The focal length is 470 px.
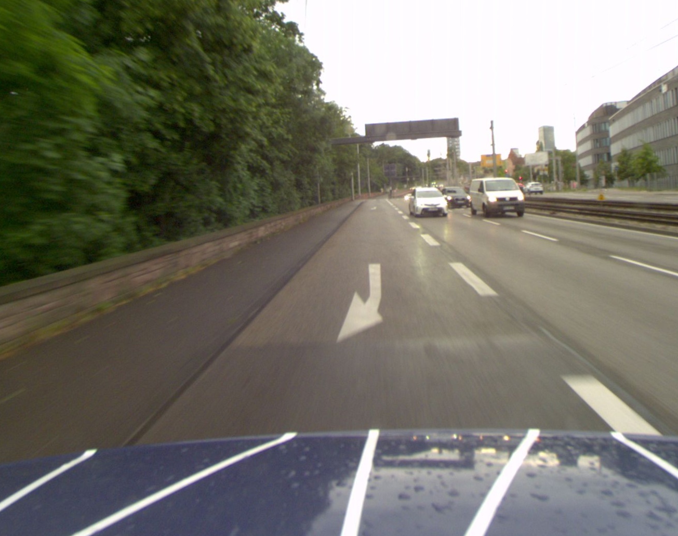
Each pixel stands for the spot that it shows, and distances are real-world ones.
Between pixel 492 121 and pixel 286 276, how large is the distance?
4141cm

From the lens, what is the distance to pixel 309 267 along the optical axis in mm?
10687

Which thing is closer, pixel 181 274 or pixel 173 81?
pixel 181 274

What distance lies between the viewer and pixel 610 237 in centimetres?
1329

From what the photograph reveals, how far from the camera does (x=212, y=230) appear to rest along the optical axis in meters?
14.3

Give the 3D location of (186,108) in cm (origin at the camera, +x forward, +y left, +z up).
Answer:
(1055, 343, 361)

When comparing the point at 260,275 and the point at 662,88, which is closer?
the point at 260,275

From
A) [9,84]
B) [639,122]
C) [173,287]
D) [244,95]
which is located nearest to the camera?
[9,84]

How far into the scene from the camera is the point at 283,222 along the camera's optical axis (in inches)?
727

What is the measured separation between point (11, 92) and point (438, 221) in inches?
738

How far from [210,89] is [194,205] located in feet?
9.18

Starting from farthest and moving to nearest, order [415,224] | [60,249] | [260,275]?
[415,224], [260,275], [60,249]

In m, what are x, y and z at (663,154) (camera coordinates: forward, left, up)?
(59.60, -44.22, 15.22)

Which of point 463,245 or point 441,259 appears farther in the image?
point 463,245

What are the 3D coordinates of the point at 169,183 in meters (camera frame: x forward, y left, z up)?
(10.95, 3.84, 1.96)

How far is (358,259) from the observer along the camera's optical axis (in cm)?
1155

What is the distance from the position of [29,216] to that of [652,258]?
11292 mm

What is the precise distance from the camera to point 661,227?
47.7 feet

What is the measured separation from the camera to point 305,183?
28375 millimetres

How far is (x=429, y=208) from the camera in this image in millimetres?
25221

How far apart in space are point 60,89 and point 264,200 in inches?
450

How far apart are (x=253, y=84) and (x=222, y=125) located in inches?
61.9

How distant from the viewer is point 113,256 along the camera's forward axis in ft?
30.3
